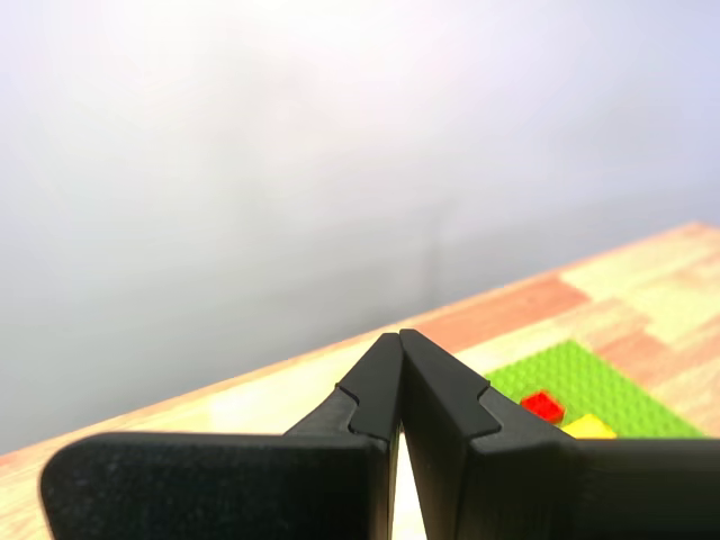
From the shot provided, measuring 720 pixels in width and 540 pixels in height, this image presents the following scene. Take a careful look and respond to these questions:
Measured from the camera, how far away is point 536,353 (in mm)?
556

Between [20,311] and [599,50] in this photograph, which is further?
[599,50]

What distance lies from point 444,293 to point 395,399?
1305 mm

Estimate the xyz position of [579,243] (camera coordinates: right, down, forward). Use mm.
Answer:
(754, -87, 1488)

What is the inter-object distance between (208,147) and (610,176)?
1.22m

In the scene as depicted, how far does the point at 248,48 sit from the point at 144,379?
78.6cm

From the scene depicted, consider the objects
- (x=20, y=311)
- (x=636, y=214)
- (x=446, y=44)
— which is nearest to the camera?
(x=20, y=311)

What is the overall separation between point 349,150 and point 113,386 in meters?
0.79

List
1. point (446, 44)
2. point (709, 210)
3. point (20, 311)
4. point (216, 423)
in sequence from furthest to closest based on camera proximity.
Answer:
point (709, 210)
point (446, 44)
point (20, 311)
point (216, 423)

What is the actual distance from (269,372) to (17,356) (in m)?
0.71

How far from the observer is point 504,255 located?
4.509 ft

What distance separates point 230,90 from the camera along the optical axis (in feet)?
2.85

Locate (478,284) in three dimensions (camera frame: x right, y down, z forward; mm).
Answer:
(382, 47, 1388)

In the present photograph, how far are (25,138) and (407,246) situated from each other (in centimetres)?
86.6

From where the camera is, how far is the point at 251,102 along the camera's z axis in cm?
89.4

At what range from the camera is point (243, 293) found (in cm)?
107.3

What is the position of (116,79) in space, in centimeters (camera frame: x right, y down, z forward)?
(-43.0, -34.0, 78.5)

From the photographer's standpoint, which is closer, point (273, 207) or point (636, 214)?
point (273, 207)

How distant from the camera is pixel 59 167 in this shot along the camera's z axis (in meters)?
0.81

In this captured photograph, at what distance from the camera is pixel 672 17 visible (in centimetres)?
121.8

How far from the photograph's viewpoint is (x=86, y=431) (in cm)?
50.0

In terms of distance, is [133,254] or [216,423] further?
[133,254]

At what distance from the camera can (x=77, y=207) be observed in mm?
847
